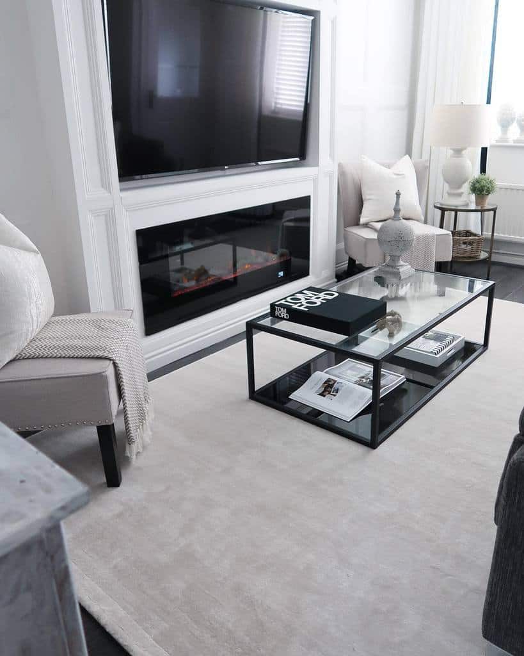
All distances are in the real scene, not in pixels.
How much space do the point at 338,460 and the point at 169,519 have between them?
0.67 meters

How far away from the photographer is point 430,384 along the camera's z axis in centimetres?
269

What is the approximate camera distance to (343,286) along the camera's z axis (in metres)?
2.92

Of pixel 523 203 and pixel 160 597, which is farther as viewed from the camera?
pixel 523 203

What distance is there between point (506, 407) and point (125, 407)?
1618mm

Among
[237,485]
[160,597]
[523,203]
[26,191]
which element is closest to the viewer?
[160,597]

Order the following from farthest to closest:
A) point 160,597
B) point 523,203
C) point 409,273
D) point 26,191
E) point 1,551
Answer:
point 523,203 → point 409,273 → point 26,191 → point 160,597 → point 1,551

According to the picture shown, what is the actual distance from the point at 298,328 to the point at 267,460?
1.93ft

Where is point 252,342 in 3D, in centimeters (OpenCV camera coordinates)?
(-4, 6, 254)

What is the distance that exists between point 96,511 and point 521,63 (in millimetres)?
4494

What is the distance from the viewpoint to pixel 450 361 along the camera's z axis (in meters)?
2.91

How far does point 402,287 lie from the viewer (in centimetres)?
290

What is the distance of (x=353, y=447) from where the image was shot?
2.25m

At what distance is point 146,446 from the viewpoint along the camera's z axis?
229 cm

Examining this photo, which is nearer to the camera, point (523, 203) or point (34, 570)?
point (34, 570)

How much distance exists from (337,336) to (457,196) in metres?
2.65

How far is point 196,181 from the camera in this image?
306 centimetres

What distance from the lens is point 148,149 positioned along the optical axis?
2809 mm

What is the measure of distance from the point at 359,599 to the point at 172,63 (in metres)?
2.48

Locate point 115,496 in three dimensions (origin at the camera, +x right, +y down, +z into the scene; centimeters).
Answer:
(-51, 59, 200)

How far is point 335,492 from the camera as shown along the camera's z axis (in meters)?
1.99

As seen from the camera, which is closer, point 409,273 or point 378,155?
point 409,273

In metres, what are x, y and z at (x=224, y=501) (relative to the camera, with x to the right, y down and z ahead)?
(-0.13, 0.59, 1.96)
